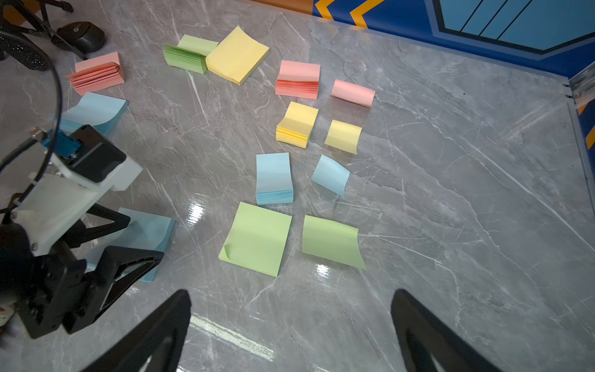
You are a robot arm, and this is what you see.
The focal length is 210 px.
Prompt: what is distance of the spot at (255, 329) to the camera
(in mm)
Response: Around 249 mm.

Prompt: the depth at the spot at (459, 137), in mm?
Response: Around 358 mm.

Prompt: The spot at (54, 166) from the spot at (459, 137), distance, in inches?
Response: Around 20.8 in.

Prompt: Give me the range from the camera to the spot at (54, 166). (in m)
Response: Around 0.179 m.

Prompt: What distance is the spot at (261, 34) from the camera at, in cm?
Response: Around 44.8 cm.

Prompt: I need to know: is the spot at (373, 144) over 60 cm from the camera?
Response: No.

